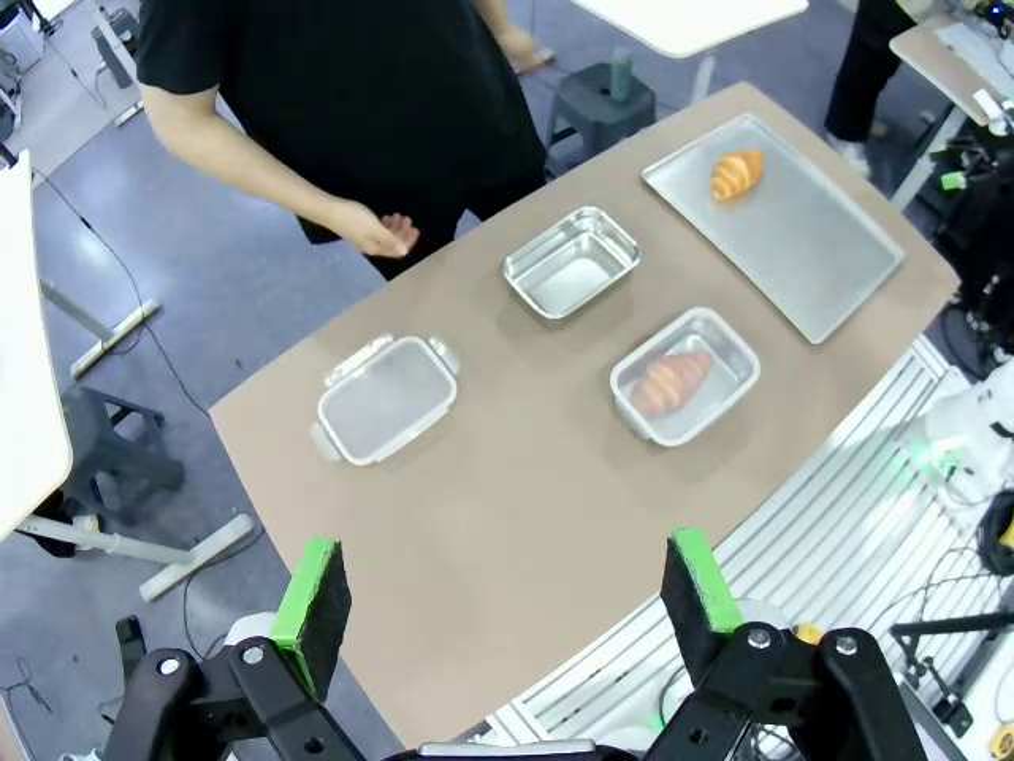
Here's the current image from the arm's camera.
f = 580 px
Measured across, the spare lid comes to 198 mm.
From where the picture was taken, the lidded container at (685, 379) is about 780 mm away.
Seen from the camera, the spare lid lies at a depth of 800 mm.
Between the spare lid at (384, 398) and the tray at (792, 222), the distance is 731 mm.
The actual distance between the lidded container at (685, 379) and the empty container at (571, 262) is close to 253 mm.
